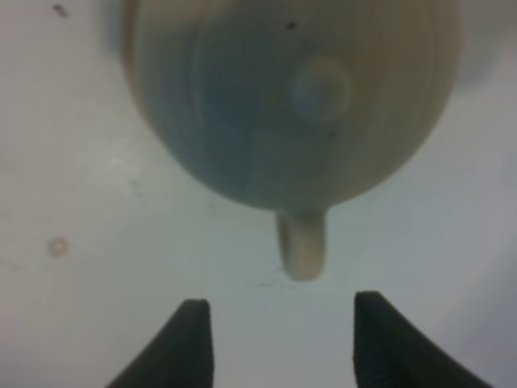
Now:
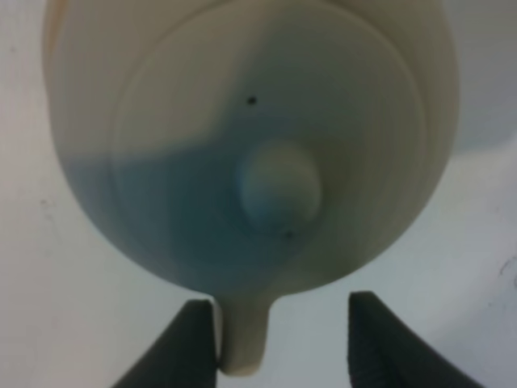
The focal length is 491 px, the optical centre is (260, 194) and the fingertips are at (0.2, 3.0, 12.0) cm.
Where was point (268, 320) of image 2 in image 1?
[324, 227]
